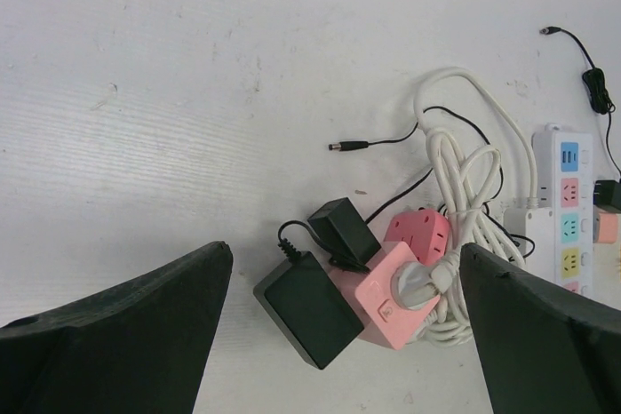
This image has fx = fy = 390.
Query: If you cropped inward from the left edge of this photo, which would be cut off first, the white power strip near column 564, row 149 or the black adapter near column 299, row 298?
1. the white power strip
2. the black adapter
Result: 2
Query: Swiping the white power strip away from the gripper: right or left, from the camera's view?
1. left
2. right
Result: 2
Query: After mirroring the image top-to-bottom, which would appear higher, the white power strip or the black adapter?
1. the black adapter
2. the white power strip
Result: 1
